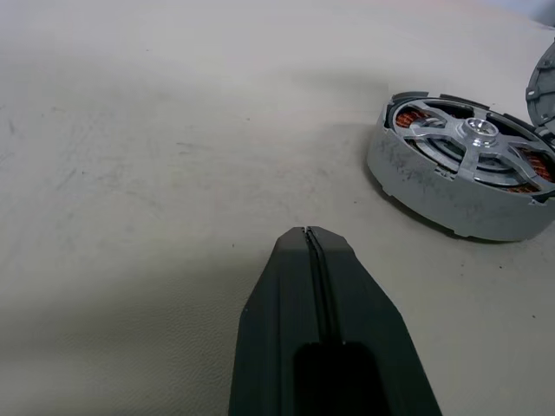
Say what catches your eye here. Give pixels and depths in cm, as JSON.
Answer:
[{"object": "grey disc lid", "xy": [541, 81], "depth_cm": 16.7}, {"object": "round grey motor housing", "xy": [433, 195], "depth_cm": 13.5}, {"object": "bright-metal spoked rotor", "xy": [468, 139], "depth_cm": 14.7}, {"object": "matt beige table", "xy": [156, 130], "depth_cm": 16.7}]

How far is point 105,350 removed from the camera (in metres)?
0.087

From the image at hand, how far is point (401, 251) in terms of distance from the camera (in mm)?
130

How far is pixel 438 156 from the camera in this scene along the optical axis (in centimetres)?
13.8

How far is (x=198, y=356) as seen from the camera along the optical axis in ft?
0.292

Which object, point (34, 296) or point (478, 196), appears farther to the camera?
point (478, 196)

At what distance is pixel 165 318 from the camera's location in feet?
0.313

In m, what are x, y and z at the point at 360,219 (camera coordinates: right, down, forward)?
(0.035, 0.004, 0.141)

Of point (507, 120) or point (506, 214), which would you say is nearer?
point (506, 214)

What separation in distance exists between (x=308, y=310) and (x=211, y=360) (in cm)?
4.0

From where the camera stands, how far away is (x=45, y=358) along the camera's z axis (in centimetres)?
8.4

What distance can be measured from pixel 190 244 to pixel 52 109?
115mm

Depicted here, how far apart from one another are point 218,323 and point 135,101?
14.1 cm

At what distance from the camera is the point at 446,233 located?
142 mm

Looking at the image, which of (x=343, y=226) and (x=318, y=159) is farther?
(x=318, y=159)

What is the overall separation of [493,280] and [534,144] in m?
0.074

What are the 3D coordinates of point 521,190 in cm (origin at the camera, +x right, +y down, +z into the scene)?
(9.5, -0.8, 13.0)

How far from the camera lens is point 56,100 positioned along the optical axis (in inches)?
6.90
